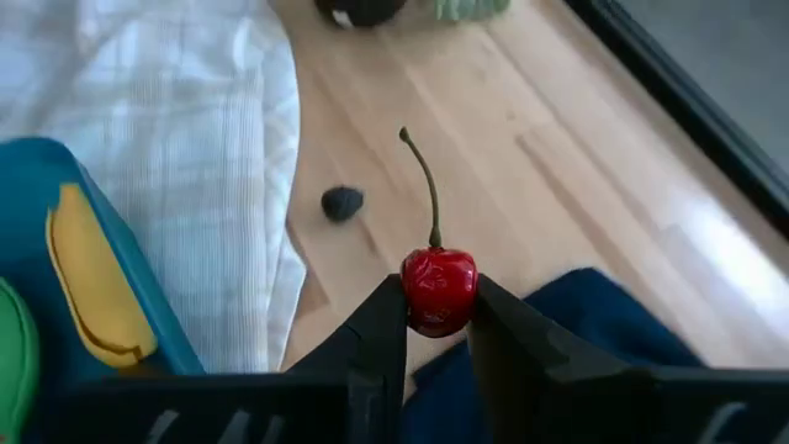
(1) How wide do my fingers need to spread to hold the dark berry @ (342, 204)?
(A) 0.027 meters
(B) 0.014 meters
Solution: (A) 0.027 meters
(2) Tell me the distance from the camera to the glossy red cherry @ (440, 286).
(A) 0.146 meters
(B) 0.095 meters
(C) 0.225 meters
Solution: (B) 0.095 meters
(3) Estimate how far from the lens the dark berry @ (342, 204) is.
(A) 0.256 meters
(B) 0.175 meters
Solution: (A) 0.256 meters
